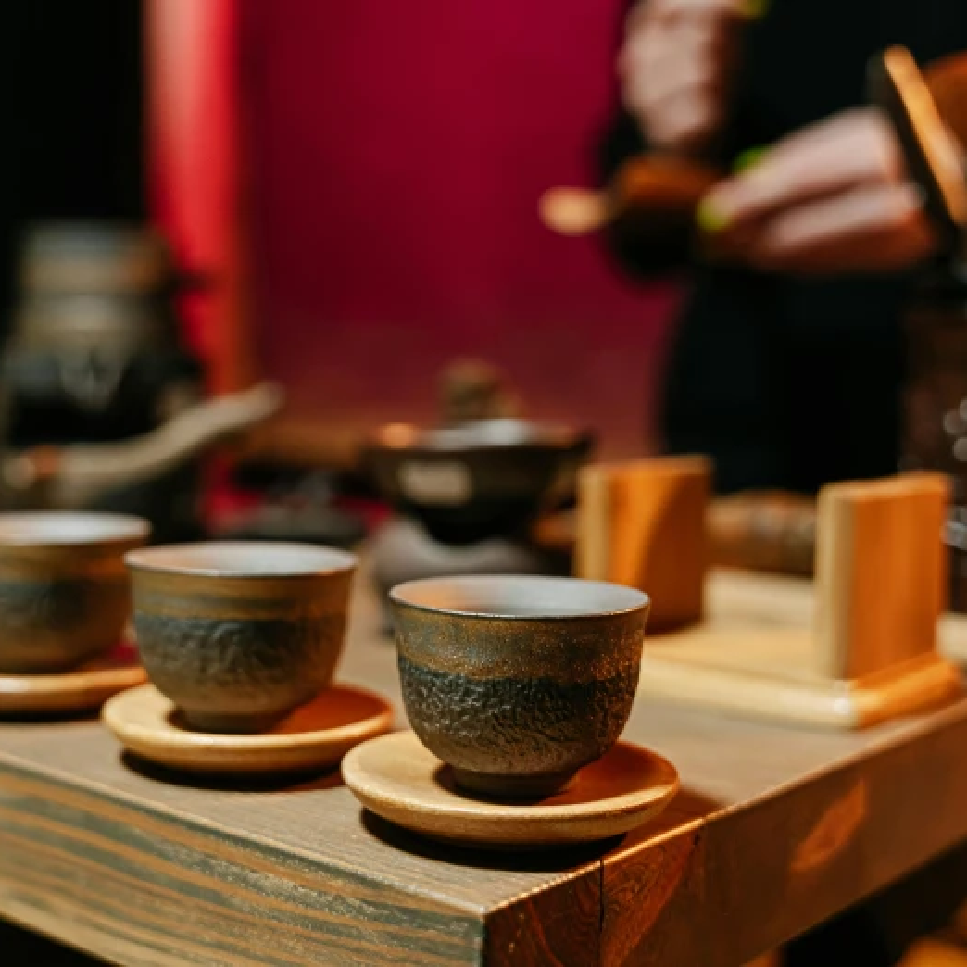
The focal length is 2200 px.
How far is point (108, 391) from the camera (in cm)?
126.7
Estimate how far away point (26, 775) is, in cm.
68.6
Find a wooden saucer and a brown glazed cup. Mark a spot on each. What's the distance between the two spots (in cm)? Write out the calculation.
Wooden saucer: pixel (501, 821), depth ≈ 60.1 cm
Brown glazed cup: pixel (517, 675), depth ≈ 60.8 cm
Offset across the image ≈ 4.0 cm
Depth offset = 60.8 − 60.1 = 0.7 cm
Distance = √(offset across the image² + depth offset²) = √(4.0² + 0.7²) = 4.1 cm
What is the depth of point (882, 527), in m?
0.771
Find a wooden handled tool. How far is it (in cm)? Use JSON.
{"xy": [634, 199], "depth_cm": 113.8}
